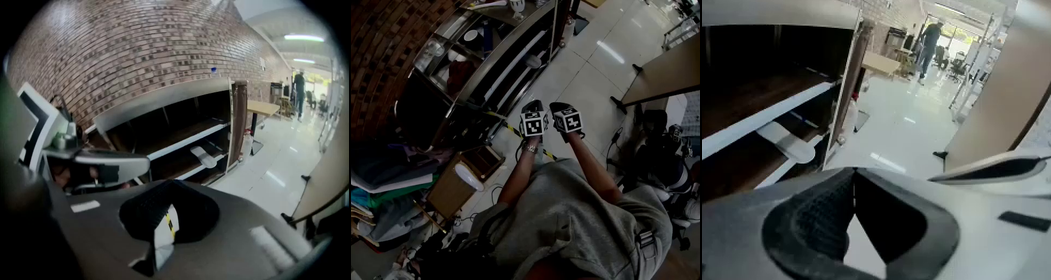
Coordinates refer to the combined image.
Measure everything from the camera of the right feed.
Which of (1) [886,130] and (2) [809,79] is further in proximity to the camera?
(1) [886,130]

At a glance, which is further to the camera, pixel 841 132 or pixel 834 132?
pixel 841 132

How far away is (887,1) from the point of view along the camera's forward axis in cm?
193.8

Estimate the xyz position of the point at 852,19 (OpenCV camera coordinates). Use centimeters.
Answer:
(-7.4, -41.8, 45.7)

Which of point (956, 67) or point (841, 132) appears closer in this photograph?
point (841, 132)

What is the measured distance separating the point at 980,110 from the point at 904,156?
3.379ft

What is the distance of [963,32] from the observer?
146.82 inches

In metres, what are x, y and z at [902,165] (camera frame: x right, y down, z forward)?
(0.268, 0.277, 1.752)

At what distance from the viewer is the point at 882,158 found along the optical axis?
1714 mm

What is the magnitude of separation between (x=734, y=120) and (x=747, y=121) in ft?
0.101

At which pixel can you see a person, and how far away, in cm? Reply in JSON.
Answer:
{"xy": [928, 45], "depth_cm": 370.0}

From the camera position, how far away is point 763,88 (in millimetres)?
415

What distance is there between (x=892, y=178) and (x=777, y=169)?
0.617 metres

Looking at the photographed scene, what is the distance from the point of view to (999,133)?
1330mm

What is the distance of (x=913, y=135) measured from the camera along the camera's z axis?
2.253 metres

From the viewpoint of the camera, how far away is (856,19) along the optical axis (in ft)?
1.567

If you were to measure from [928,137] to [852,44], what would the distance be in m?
2.038

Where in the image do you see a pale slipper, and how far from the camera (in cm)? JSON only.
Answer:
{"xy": [789, 141], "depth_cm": 67.4}

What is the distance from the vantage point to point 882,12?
2013 mm
